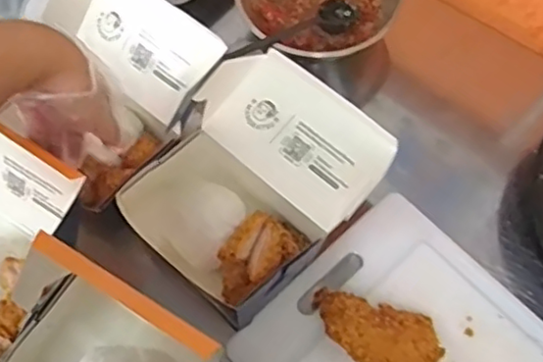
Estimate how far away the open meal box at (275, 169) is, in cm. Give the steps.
Opposite edges: (335, 90), (177, 270)
Actual span ≈ 24.8 cm
Apparent span = √((335 − 177)² + (270 − 90)²) = 240 px
Focal length ≈ 630 px
Distance = focal length × actual span ÷ apparent span = 630 × 24.8 ÷ 240 = 65.1 cm
